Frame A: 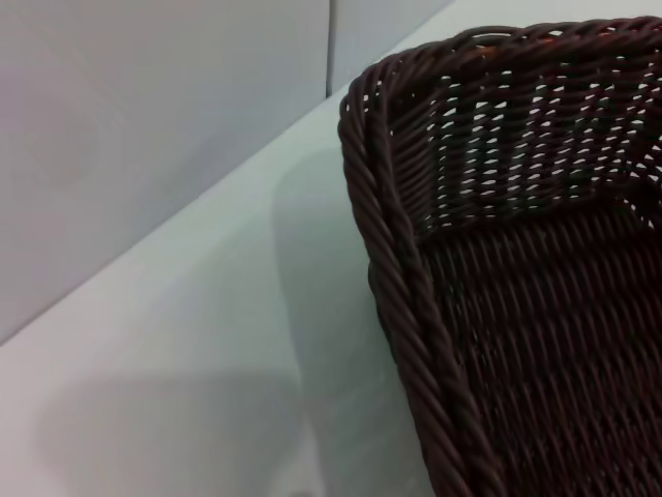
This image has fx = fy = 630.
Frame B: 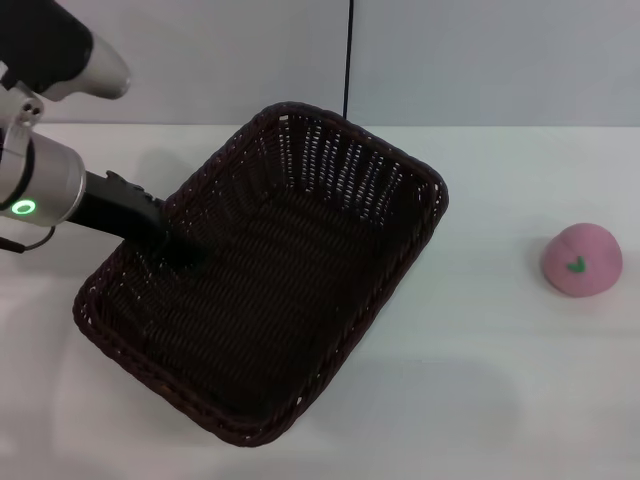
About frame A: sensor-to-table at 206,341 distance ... 32.2 cm
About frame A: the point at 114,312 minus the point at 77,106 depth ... 7.7 cm
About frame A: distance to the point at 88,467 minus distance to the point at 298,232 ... -5.7 cm
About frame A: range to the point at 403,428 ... 31.1 cm
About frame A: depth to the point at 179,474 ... 29.2 cm
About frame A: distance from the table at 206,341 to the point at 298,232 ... 7.7 cm
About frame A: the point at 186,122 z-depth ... 30.3 cm
